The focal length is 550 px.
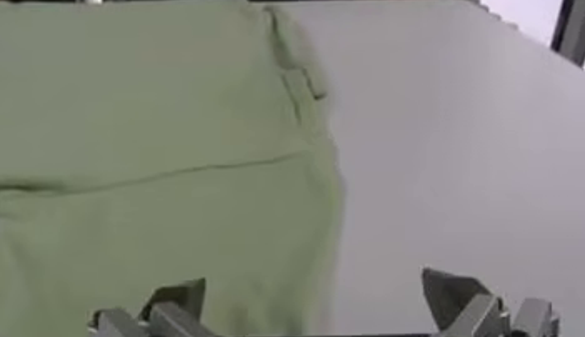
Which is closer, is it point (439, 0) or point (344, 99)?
point (344, 99)

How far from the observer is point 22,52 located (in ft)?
1.609

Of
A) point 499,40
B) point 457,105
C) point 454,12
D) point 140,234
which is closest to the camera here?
point 140,234

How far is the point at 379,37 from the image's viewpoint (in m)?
0.558

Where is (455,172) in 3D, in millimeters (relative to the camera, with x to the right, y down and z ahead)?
(106, 3, 355)

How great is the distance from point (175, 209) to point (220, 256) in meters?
0.048

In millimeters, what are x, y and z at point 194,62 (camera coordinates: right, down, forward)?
(-86, -93, 486)

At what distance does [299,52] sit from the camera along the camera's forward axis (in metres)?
0.513

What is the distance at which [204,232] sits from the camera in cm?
29.6

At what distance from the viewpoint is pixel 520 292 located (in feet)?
0.869

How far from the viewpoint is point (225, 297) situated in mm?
257

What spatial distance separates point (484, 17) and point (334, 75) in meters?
0.249

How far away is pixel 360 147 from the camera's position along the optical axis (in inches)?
14.91

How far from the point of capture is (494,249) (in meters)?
0.292

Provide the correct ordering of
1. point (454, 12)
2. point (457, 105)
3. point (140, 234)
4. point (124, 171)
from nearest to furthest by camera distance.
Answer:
point (140, 234) < point (124, 171) < point (457, 105) < point (454, 12)

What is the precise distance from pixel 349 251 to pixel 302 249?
0.025 metres

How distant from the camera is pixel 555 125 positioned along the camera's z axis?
40.9cm

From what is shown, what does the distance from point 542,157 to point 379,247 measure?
15.5 cm

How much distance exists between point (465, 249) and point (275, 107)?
0.189 m

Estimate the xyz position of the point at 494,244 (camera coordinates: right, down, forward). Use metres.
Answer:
(0.109, 0.041, 0.295)

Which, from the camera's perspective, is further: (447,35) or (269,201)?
(447,35)

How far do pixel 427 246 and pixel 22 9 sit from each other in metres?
0.497

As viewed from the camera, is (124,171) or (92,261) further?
(124,171)
